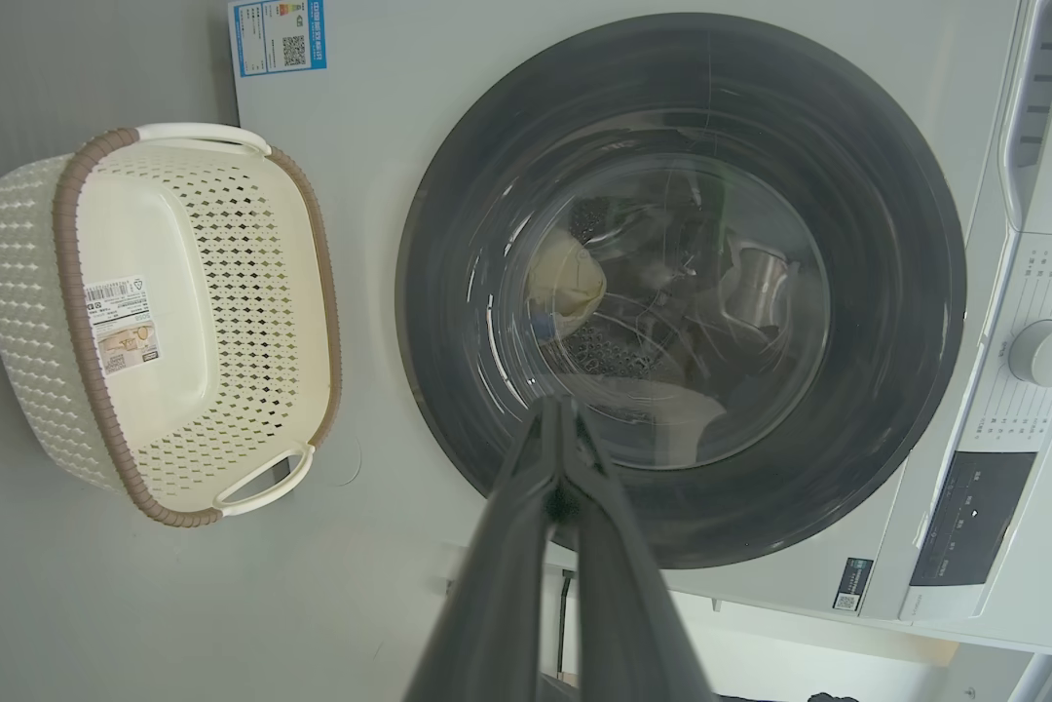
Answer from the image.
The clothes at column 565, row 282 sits 51 centimeters from the camera.
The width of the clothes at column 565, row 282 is 9 centimeters.
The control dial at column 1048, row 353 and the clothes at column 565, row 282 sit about 41 centimeters from each other.
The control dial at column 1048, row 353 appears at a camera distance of 35 centimeters.
